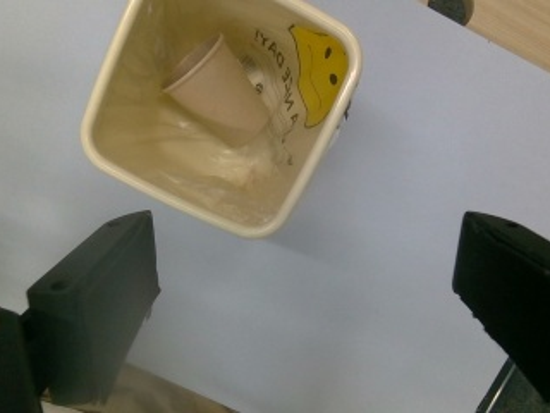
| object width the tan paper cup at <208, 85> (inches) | 2.3 |
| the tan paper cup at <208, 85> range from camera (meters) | 0.313 |
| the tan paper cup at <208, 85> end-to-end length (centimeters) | 10.3 |
